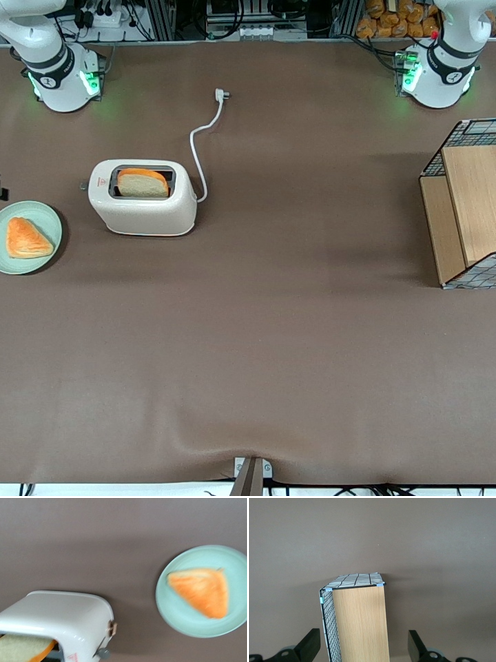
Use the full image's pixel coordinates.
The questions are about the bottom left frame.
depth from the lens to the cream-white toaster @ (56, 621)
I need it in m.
Looks like 0.397 meters.
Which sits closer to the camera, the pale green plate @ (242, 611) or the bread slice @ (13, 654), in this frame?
That's the bread slice.
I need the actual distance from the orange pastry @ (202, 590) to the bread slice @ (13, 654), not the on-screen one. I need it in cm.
Looks like 36.3 centimeters.
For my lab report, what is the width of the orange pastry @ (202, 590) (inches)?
4.0 inches, roughly.
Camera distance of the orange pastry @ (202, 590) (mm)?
Approximately 419 millimeters.
